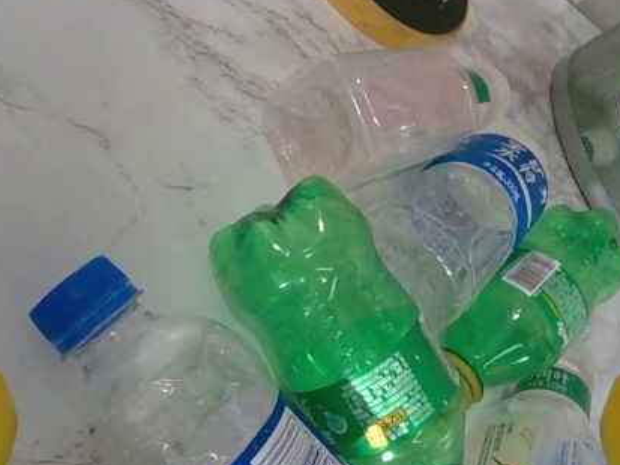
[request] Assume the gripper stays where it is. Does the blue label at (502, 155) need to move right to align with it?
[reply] no
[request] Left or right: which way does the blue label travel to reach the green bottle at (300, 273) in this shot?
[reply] left
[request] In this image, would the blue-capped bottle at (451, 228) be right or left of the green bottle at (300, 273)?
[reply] right
